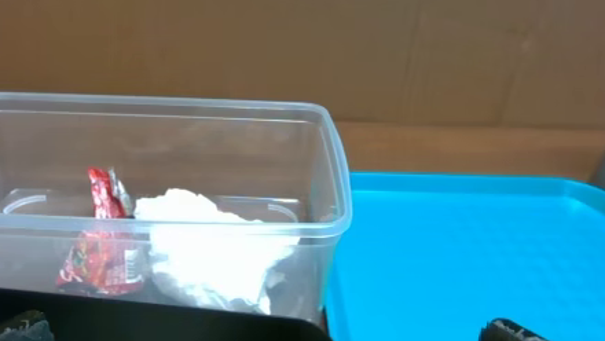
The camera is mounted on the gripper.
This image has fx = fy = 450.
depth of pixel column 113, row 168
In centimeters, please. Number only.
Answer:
41.4
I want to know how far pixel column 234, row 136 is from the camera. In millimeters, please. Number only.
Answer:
403
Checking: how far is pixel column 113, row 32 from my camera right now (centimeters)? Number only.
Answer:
55.3
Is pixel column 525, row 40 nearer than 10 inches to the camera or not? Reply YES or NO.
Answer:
NO.
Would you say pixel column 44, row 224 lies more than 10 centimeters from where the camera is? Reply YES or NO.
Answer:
YES.
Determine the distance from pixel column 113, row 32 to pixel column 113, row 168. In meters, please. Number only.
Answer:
0.230
